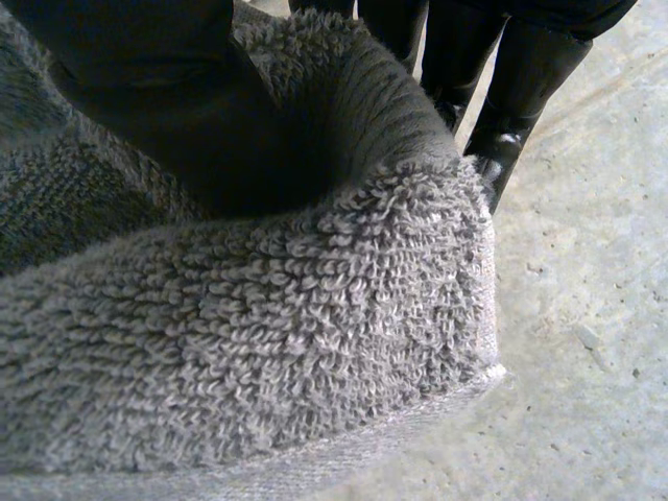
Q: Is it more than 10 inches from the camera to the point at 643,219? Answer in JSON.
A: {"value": true}
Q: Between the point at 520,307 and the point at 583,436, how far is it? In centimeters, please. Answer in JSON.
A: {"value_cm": 19.1}
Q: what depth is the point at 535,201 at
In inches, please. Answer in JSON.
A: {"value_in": 25.5}
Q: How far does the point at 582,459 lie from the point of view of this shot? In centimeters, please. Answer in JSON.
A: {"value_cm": 55.5}
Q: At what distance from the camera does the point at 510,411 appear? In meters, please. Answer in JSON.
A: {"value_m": 0.587}
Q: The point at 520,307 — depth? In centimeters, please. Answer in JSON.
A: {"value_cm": 61.7}
